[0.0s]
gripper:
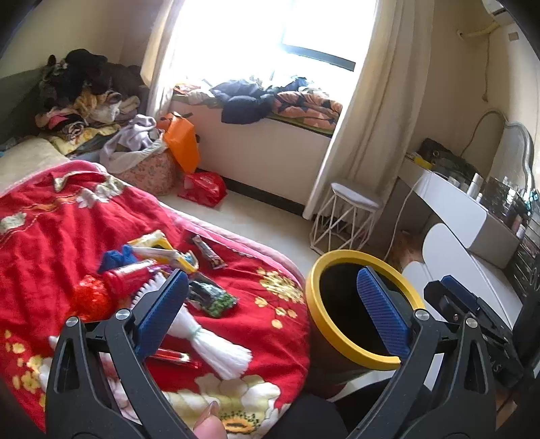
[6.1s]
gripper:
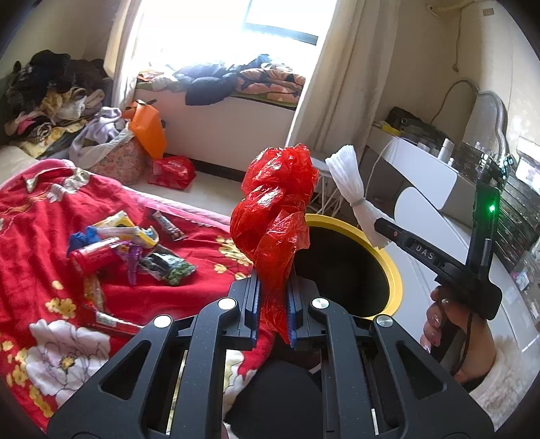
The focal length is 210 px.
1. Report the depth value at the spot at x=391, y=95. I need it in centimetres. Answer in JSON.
{"value_cm": 104.7}
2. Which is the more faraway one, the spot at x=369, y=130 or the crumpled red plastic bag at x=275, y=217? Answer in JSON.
{"value": "spot at x=369, y=130"}
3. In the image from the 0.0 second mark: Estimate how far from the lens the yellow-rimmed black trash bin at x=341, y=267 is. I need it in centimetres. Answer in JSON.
{"value_cm": 40.3}
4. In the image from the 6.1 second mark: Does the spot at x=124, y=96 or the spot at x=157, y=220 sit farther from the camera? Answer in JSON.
{"value": "spot at x=124, y=96"}
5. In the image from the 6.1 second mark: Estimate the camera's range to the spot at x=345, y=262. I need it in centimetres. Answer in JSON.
{"value_cm": 44.9}
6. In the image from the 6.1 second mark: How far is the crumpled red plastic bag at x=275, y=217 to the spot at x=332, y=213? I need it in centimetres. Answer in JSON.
{"value_cm": 119.3}
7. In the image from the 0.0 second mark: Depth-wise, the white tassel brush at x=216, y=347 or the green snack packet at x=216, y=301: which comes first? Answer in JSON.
{"value": "white tassel brush"}
